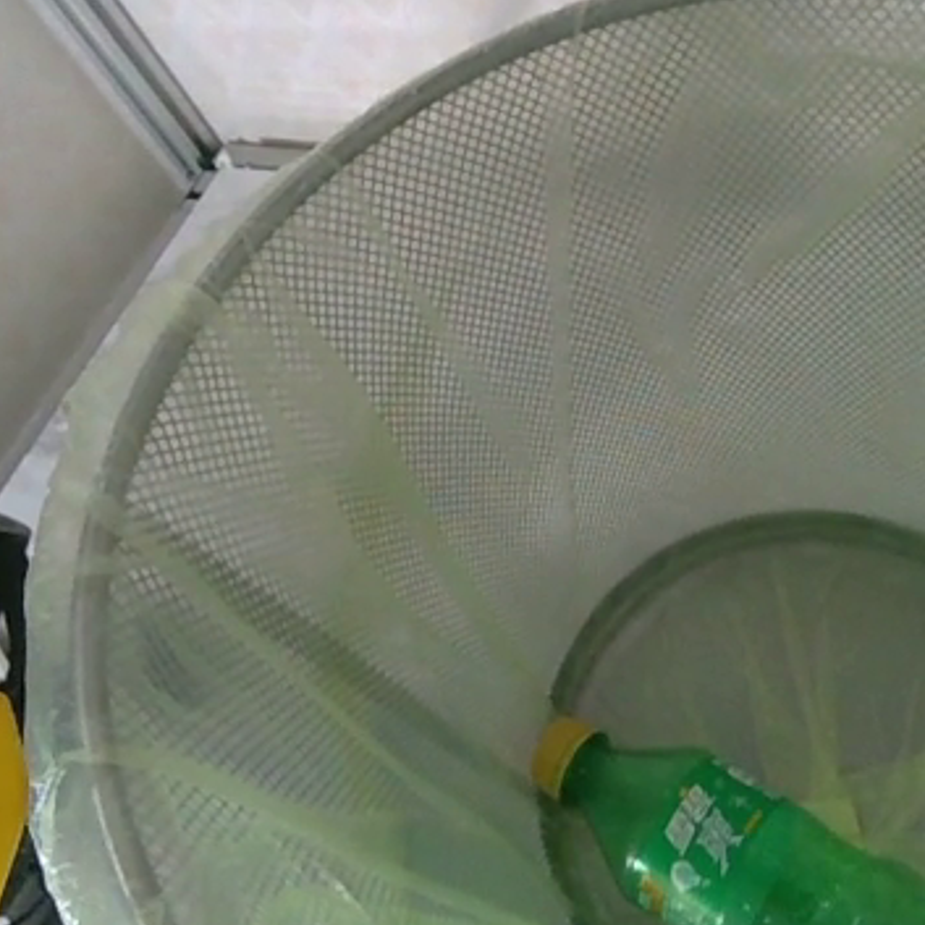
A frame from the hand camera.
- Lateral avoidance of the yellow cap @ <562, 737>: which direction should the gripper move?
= left
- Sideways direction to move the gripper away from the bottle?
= left
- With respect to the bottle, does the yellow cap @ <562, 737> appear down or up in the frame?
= up
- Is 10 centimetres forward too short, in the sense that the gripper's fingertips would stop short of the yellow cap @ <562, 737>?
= yes
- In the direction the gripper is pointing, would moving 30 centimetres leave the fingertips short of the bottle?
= no
